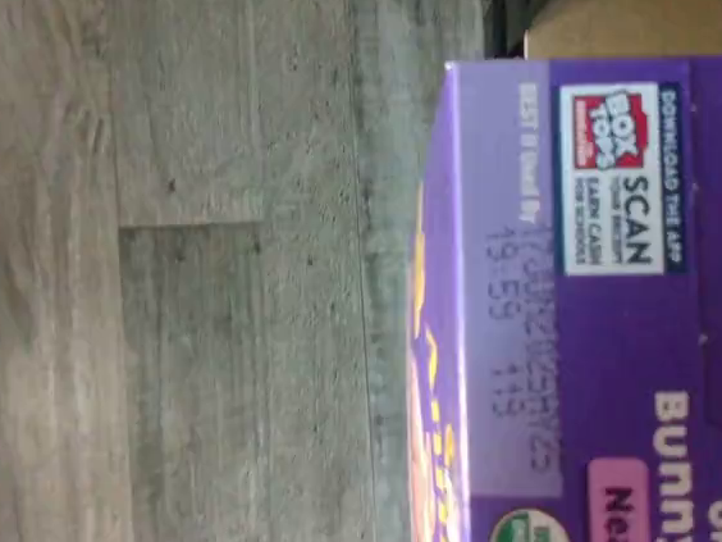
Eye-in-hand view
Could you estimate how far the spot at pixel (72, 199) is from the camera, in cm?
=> 46.0 cm
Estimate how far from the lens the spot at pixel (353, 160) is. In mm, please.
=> 475 mm
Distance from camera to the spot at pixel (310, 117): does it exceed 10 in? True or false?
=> true
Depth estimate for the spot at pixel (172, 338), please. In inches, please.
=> 18.1 in
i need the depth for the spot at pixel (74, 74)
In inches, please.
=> 18.3 in
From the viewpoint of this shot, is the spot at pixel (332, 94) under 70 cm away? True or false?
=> true
